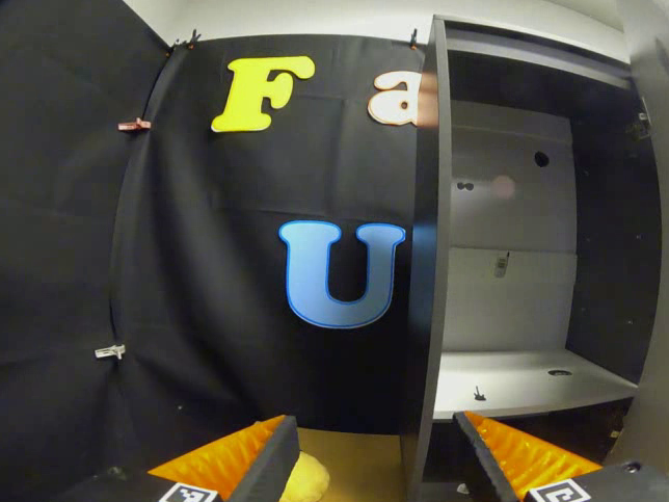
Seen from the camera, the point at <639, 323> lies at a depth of 35.6 centimetres.
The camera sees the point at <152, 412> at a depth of 83.6 centimetres.
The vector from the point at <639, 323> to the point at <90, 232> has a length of 123.6 centimetres.
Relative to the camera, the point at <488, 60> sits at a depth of 41.0 centimetres.
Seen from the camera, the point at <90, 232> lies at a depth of 73.0 centimetres.
